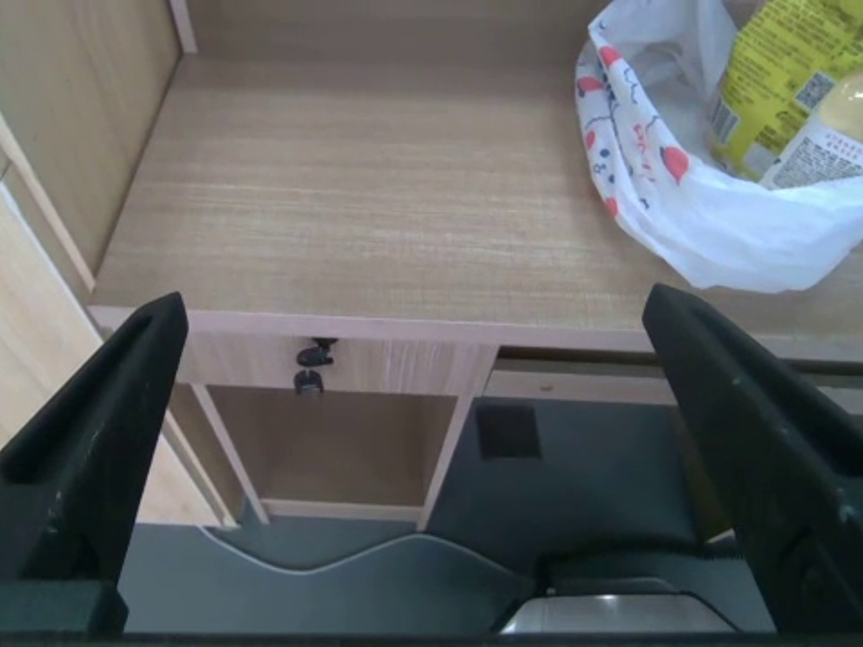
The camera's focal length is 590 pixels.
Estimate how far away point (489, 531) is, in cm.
100.0
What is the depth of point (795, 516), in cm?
8.4
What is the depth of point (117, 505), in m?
0.10
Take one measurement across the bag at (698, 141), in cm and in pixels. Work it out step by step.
Actual size ≈ 24.6 cm
Edge pixels: (590, 37), (831, 268)
Size in pixels = √((831 - 590)² + (268 - 37)²) = 334 px
